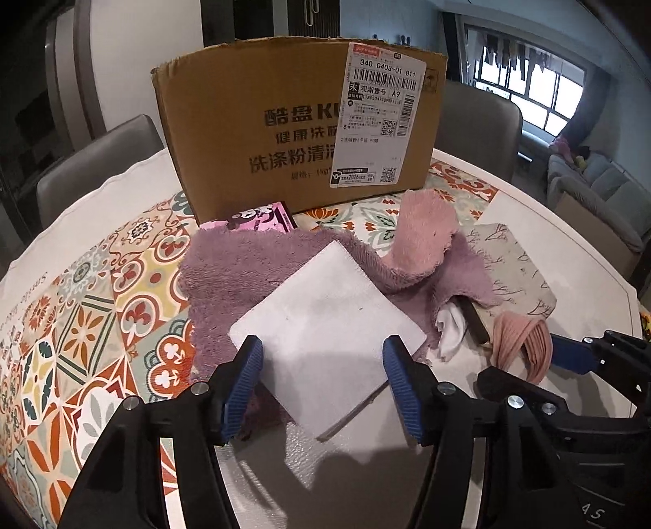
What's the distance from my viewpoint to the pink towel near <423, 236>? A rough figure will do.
5 inches
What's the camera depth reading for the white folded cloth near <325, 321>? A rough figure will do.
5 inches
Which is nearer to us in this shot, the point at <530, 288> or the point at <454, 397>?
the point at <454, 397>
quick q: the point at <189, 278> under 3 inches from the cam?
no
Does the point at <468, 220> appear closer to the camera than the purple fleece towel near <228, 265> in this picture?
no
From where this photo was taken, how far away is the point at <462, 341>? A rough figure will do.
5 inches
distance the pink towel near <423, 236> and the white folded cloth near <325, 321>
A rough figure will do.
3 inches
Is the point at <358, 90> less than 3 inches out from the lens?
no
